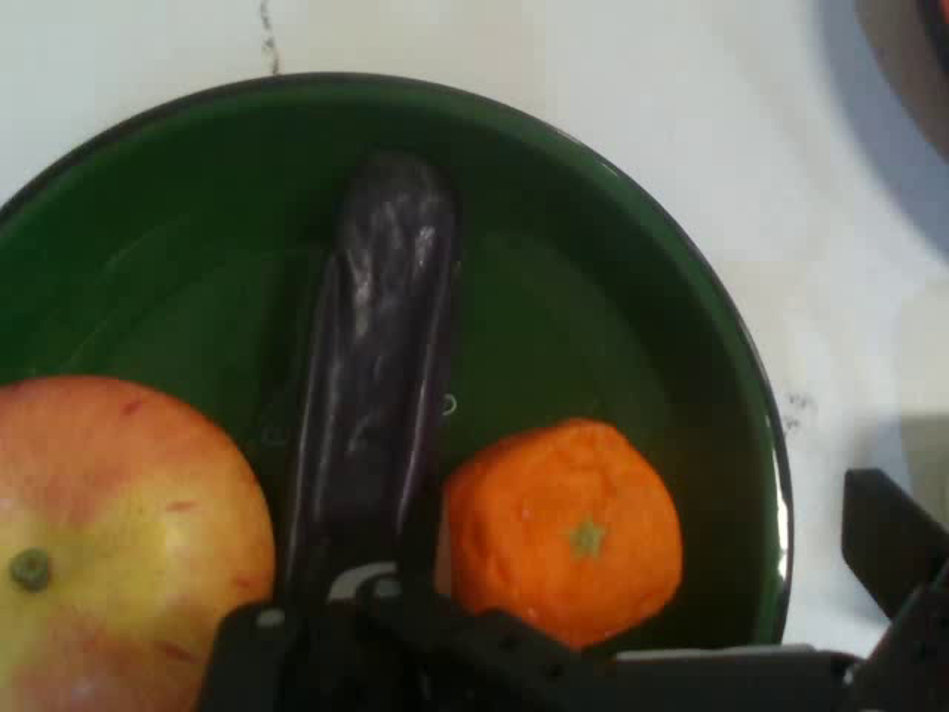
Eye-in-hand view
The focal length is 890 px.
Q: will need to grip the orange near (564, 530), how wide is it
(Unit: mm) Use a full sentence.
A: To fit around the orange near (564, 530), the fingers should spread 53 mm.
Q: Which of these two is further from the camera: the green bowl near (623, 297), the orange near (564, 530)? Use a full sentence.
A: Comparing the orange near (564, 530) and the green bowl near (623, 297), the more distant object is the green bowl.
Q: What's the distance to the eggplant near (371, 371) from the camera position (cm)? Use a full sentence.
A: The camera is separated from the eggplant near (371, 371) by 21.5 cm.
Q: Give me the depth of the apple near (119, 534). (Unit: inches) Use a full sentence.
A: The camera is separated from the apple near (119, 534) by 6.6 in.
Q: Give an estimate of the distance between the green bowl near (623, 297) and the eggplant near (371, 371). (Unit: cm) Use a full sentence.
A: The distance separating the green bowl near (623, 297) and the eggplant near (371, 371) is roughly 7.8 cm.
